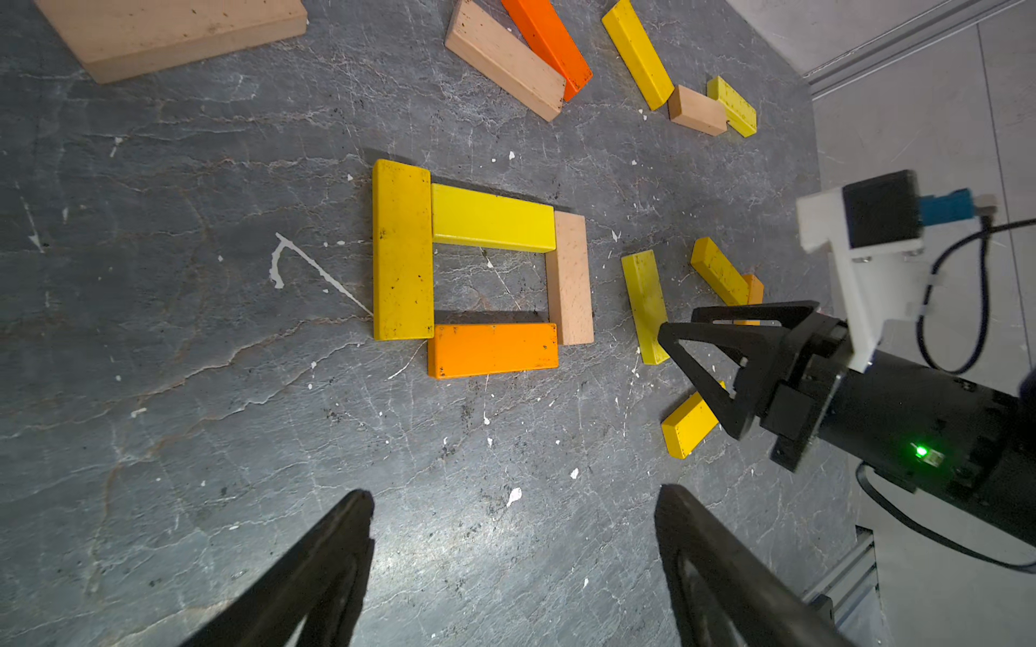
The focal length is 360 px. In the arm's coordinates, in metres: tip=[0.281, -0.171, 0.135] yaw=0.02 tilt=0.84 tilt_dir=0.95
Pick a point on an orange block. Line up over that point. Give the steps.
Orange block: at (469, 349)
Where the gripper would land: (392, 444)
Gap right in the image ≈ 0.037 m
Gap up in the image ≈ 0.048 m
Image right, in the arm's axes = (cos(yaw), sin(yaw)) = (cos(0.02), sin(0.02)) = (1.000, 0.020)
Image up, in the arm's axes = (-sin(yaw), cos(yaw)) = (-0.020, 1.000)
Move = gap right · image right + gap up · image up = 0.037 · (1.000, 0.020) + 0.048 · (-0.020, 1.000) = (0.036, 0.049) m
New position = tip + move = (0.281, -0.171) + (0.036, 0.049) = (0.317, -0.122) m
Length of the move = √(0.036² + 0.049²) = 0.061 m
Already lined up (within 0.02 m)? 0.061 ≥ 0.02, so no
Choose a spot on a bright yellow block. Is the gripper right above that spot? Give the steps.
Bright yellow block: at (404, 302)
Where the gripper would land: (392, 444)
Gap right in the image ≈ -0.003 m
Gap up in the image ≈ 0.069 m
Image right, in the arm's axes = (cos(yaw), sin(yaw)) = (cos(0.02), sin(0.02)) = (1.000, 0.020)
Image up, in the arm's axes = (-sin(yaw), cos(yaw)) = (-0.020, 1.000)
Move = gap right · image right + gap up · image up = -0.003 · (1.000, 0.020) + 0.069 · (-0.020, 1.000) = (-0.004, 0.069) m
New position = tip + move = (0.281, -0.171) + (-0.004, 0.069) = (0.277, -0.102) m
Length of the move = √((-0.004)² + 0.069²) = 0.069 m
Lined up (within 0.02 m)? 0.069 ≥ 0.02, so no
